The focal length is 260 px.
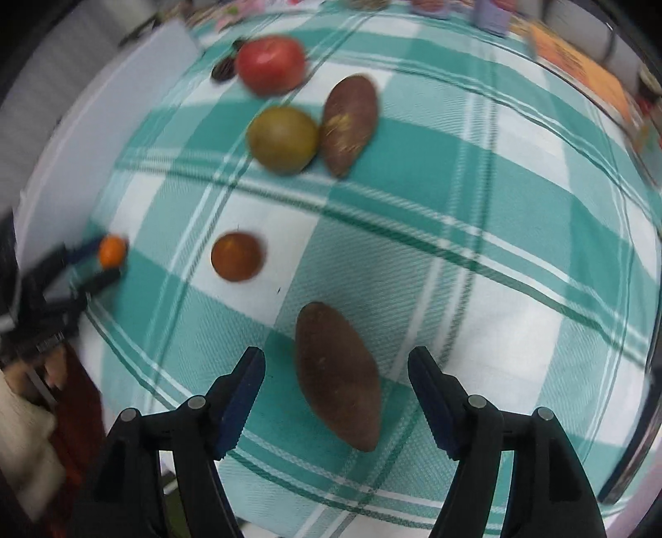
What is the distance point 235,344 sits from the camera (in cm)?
15.6

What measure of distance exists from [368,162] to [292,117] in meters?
0.062

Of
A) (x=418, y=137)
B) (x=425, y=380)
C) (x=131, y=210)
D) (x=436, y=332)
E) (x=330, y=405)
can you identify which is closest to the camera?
(x=425, y=380)

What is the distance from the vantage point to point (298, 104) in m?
0.185

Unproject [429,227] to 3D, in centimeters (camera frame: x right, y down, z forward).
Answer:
(6.0, -3.6, 15.0)

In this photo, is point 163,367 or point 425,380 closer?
point 425,380

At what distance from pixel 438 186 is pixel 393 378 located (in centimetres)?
12.7

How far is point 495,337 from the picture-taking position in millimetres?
132

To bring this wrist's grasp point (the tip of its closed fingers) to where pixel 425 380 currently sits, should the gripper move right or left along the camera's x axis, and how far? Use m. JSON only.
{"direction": "right", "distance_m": 0.034}

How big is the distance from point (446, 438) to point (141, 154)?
0.379m

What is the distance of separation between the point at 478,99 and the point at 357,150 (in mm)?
146

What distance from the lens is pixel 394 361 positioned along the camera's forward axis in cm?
14.0

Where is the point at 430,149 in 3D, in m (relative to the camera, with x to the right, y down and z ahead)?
(0.071, -0.100, 0.159)

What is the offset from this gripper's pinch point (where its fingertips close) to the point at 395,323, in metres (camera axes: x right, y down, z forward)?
(0.034, -0.014, 0.015)

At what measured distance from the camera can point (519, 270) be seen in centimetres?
13.6

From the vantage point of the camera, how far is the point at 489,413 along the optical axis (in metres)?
0.062

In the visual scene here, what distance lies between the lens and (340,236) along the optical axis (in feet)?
0.518

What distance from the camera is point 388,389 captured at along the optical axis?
0.453ft

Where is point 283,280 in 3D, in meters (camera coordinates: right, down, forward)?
(-0.032, -0.002, 0.159)

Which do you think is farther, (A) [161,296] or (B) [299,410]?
(A) [161,296]

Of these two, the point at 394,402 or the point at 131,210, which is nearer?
the point at 394,402

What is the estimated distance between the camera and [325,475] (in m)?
0.132

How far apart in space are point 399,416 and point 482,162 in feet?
0.609

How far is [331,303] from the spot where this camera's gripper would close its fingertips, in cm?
3.4

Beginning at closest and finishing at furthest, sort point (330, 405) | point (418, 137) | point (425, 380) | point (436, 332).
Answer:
point (425, 380) < point (330, 405) < point (436, 332) < point (418, 137)

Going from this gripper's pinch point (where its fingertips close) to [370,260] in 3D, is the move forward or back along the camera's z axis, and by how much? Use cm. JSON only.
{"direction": "forward", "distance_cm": 2.3}

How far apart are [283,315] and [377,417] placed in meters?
0.082
